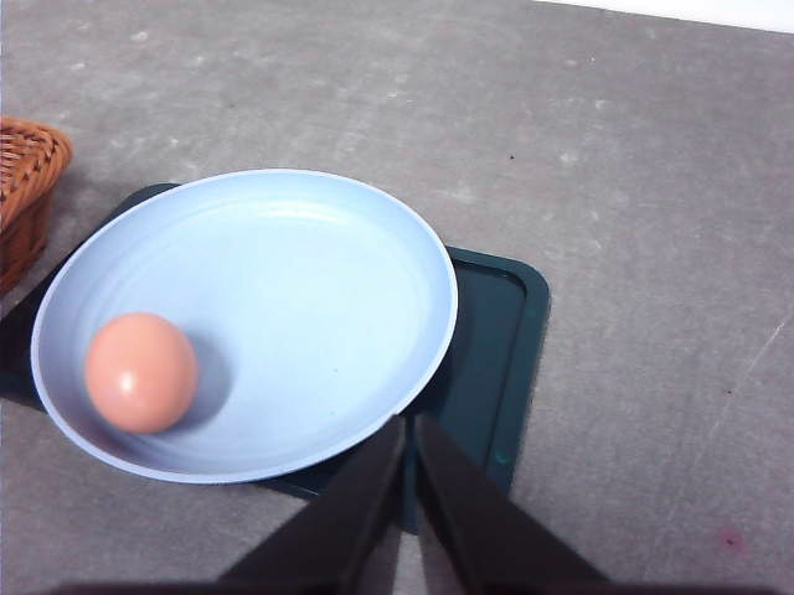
depth order the tray vs the egg - farther	the tray
the plate width across	19.3 cm
distance from camera to the plate	31.0 cm
